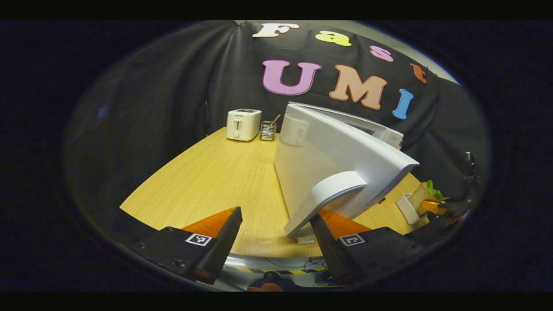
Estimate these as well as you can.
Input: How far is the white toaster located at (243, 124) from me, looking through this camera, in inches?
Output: 22.5 inches.
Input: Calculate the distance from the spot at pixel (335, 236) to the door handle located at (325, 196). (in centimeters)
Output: About 3.6 centimeters.
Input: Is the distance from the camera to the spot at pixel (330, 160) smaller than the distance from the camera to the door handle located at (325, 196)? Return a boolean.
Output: false
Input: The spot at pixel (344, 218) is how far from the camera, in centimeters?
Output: It's roughly 10.4 centimeters from the lens.
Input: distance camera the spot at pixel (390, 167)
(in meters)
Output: Looks like 0.070 meters.
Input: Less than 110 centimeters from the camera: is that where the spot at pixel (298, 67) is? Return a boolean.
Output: true
